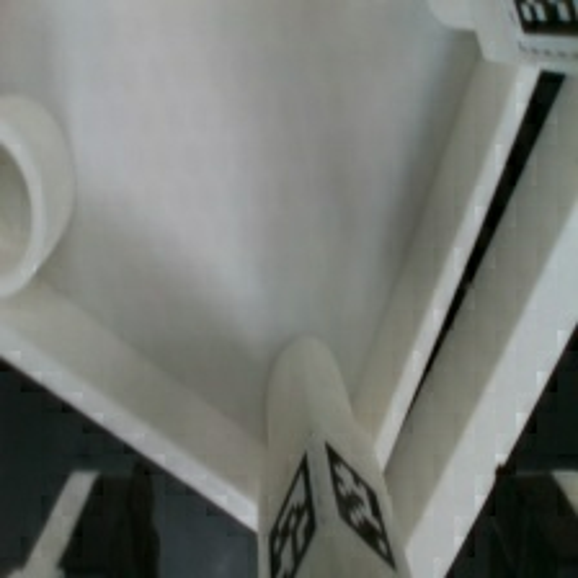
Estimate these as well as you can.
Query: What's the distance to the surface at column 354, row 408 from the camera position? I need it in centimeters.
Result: about 17.4cm
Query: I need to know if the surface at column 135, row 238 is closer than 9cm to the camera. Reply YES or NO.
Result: NO
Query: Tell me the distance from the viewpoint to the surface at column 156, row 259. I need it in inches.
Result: about 6.1in
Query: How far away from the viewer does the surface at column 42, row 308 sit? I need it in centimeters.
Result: about 14.2cm
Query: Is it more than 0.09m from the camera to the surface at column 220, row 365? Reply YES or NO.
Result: YES
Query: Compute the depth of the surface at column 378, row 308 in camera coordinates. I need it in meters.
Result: about 0.169m
